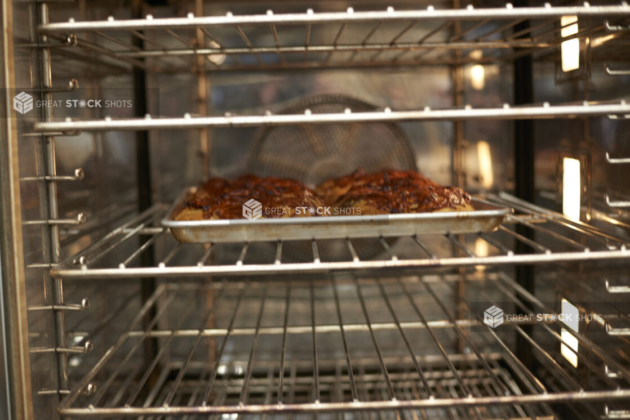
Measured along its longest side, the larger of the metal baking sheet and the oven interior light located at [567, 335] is the metal baking sheet.
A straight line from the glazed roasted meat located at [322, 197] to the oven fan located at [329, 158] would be 0.15 m long.
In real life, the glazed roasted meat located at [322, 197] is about 0.40 m long.
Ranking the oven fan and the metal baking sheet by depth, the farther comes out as the oven fan.
